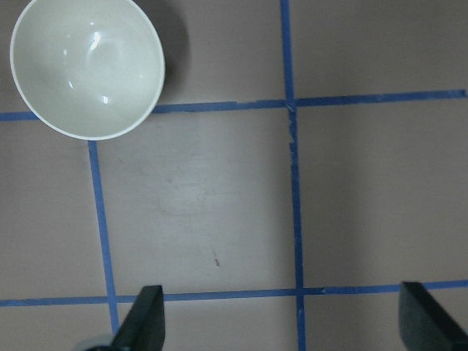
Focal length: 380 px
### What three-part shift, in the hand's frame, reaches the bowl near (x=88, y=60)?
7.8 inches left; 5.2 inches up; 11.7 inches forward.

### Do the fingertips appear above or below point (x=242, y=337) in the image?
Above.

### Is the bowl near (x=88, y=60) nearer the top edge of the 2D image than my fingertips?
Yes.

